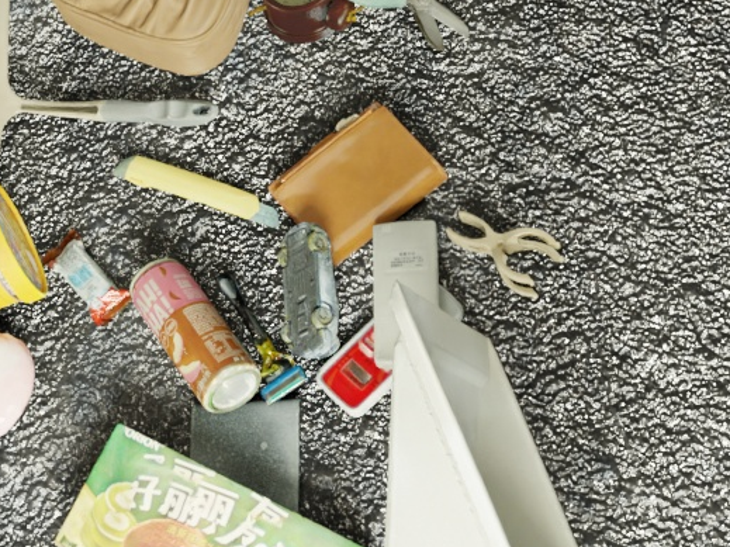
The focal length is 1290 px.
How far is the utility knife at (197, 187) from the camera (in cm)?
121.1
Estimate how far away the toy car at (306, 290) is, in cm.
112.5
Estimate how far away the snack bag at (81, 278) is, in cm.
120.0
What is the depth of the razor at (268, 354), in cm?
114.0
